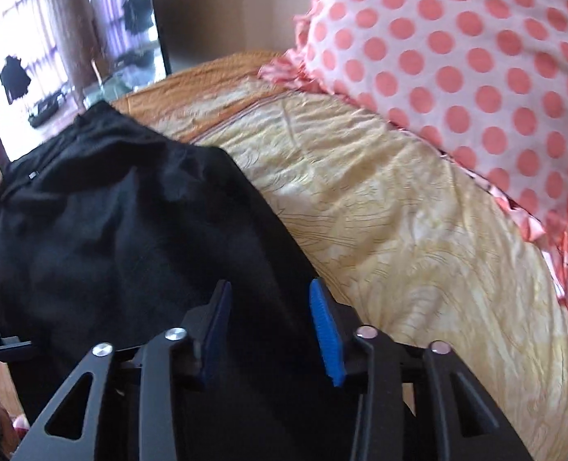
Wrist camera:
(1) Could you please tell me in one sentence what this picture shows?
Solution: Black gripper fingers, one with a blue strip, are in front of a dark piece of fabric lying on a bed with a yellowish patterned cover and a pink polka-dot pillow.
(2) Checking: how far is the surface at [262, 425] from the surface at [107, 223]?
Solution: 0.171 m
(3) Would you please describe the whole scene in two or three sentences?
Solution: The view looks over a bed with a pale yellow patterned cover, with a ruffled pink polka-dot pillow at the upper right. A large dark cloth drapes across the left side and the lower part of the view, with black mechanical fingers in front of it. A cluttered, brighter area is visible in the background at the upper left.
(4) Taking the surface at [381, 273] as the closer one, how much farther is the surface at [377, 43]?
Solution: Roughly 0.063 m.
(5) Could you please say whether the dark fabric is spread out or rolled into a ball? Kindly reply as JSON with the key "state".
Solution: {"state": "spread out"}
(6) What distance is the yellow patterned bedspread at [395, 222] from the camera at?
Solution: The yellow patterned bedspread at [395, 222] sits about 0.167 m away.
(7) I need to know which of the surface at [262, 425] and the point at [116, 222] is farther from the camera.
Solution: Farther: the point at [116, 222]
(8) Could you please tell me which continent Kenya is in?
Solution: Africa
